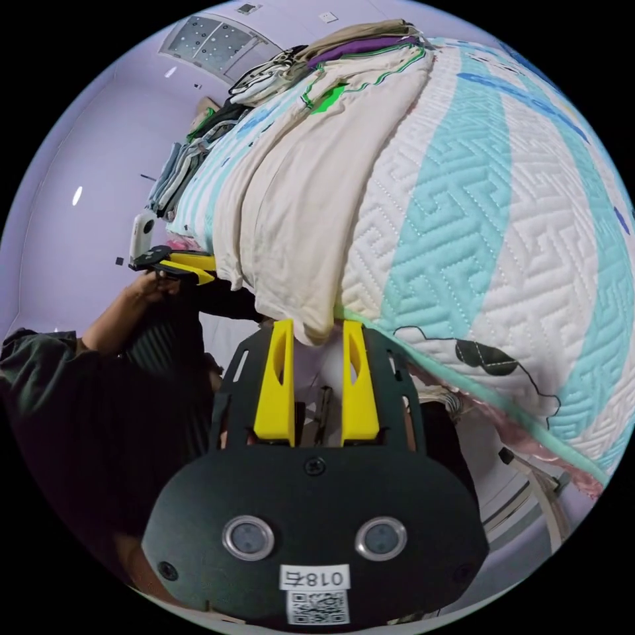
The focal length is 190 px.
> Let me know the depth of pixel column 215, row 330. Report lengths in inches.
Roughly 45.4 inches from the viewpoint.
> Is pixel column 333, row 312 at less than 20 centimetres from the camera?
Yes
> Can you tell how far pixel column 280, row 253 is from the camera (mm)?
About 172 millimetres from the camera.
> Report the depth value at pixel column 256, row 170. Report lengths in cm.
Approximately 19.2 centimetres.
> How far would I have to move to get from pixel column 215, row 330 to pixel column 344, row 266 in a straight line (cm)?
I'd say 124.1 centimetres.
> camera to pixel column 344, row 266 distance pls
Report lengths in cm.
Somewhere near 13.6 centimetres.
